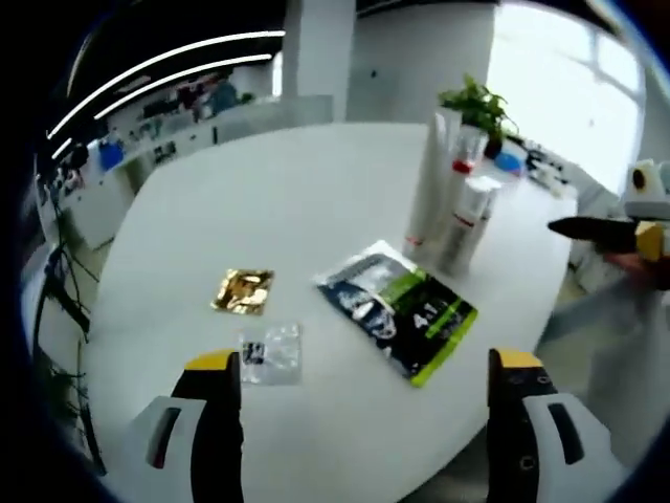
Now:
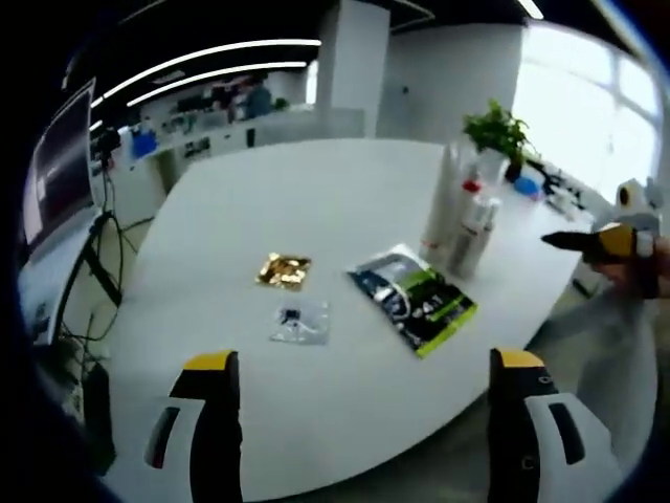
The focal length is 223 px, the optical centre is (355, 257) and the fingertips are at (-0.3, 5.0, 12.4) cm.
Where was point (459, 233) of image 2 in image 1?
[451, 225]
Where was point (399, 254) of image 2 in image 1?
[379, 254]
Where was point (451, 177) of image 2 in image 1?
[439, 157]
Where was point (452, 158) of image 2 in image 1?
[440, 134]
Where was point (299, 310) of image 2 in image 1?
[264, 341]
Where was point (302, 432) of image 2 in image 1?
[286, 485]
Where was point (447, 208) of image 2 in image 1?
[435, 195]
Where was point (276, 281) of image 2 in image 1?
[235, 305]
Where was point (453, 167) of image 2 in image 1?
[441, 144]
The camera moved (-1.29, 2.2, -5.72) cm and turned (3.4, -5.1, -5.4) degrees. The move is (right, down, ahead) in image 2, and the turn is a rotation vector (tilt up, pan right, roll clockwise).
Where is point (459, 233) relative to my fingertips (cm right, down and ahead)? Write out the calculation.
Same point in image 1: (451, 225)
Lens distortion: too large to triangulate
Depth by eye ≈ 27.9 cm
Right of the camera ≈ 14.0 cm
Down from the camera ≈ -3.4 cm
From the fingertips = (right, down, depth) - fingertips = (14.0, -3.4, 27.9) - (-0.3, 5.0, 12.4) = (14.3, -8.4, 15.5) cm
Between the fingers? no
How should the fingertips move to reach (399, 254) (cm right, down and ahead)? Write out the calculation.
Same point in image 1: (379, 254)
Lens distortion: small
Corrected for the turn = (379, 254) rotated by (-3.4, 5.1, 5.4) degrees = (399, 271)
Disparity in y = 271 - 254 = 17 px
Pixels from centre = 271 - 257 = 14 px
Depth = (focal length · move down - pixels from centre · move ahead) / disparity = (223 · 2.2 - 14 · (-5.72)) / 17 = (490.6 - (-80.08)) / 17 = 570.68 / 17 = 33.6 cm
Right of the camera ≈ 6.7 cm
Down from the camera ≈ -0.6 cm
From the fingertips = (right, down, depth) - fingertips = (6.7, -0.6, 33.6) - (-0.3, 5.0, 12.4) = (7.0, -5.6, 21.2) cm
Between the fingers? no
